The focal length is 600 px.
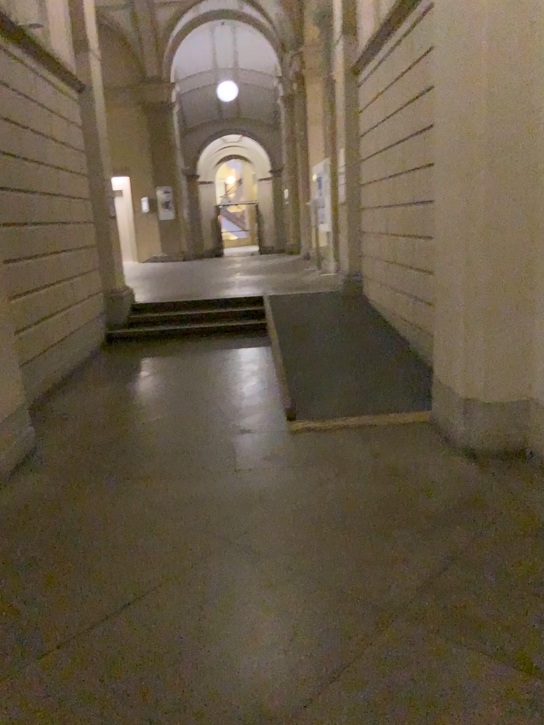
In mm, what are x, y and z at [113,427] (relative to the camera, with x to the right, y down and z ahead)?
(-1129, 524, 4305)

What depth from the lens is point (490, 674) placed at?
1.83m

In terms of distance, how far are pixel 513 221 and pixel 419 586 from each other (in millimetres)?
1926

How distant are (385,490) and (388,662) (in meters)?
1.25

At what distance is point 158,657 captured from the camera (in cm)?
198

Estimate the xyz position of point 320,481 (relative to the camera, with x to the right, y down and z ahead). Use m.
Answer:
(0.27, 0.69, 3.25)

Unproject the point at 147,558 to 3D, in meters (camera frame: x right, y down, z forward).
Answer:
(-0.53, 0.87, 2.58)

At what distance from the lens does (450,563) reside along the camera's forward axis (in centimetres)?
239

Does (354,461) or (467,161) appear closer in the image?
(467,161)

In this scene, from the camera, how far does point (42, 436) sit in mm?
4227

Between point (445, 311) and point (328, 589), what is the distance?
180cm

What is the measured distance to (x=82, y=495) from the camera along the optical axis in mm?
3219

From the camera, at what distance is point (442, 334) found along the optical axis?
3477mm

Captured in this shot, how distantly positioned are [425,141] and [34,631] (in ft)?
13.6

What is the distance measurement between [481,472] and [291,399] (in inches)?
60.8

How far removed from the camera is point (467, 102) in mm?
3096

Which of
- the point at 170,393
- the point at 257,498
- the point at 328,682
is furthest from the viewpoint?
the point at 170,393

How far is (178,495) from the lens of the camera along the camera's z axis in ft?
10.4

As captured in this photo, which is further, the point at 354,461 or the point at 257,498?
the point at 354,461

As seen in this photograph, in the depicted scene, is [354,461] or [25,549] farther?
[354,461]

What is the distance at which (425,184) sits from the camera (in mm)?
4730

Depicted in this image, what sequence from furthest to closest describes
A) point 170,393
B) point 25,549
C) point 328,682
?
point 170,393 > point 25,549 > point 328,682

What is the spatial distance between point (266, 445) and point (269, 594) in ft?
5.15
